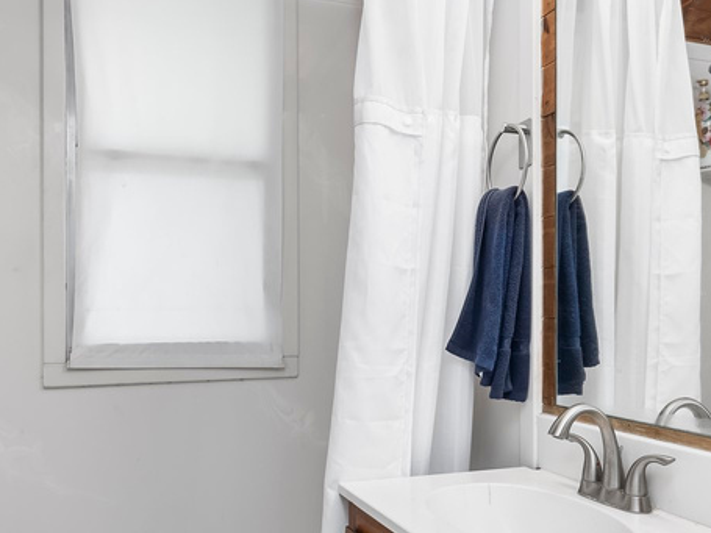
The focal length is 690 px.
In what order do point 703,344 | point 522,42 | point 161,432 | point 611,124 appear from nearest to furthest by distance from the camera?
1. point 703,344
2. point 611,124
3. point 522,42
4. point 161,432

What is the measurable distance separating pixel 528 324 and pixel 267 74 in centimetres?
108

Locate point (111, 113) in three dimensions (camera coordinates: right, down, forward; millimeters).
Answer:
(-663, -406, 1899)

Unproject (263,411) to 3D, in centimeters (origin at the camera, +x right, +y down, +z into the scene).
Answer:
(-28, 44, 202)

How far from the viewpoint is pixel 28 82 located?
1.86 m

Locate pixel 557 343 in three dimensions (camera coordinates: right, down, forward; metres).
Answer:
(0.43, 0.17, 1.47)

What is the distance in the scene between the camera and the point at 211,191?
1978 millimetres

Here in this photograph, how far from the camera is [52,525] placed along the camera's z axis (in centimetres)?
180

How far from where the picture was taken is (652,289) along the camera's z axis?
1275mm

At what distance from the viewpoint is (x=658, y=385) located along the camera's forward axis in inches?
48.6

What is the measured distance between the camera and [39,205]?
1845mm

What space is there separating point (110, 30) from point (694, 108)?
1.47 m

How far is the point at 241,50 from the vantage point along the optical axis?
2.03 metres

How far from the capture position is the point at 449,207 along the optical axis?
58.8 inches

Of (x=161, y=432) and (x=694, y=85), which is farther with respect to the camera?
(x=161, y=432)

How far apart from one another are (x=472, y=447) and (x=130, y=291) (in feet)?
3.30

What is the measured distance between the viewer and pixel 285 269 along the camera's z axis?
6.72 feet

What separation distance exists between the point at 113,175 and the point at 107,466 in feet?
2.62

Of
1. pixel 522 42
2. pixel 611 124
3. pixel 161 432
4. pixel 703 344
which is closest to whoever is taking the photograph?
pixel 703 344

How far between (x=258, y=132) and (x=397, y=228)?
0.76m

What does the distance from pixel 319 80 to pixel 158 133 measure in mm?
518

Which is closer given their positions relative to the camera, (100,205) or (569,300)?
(569,300)
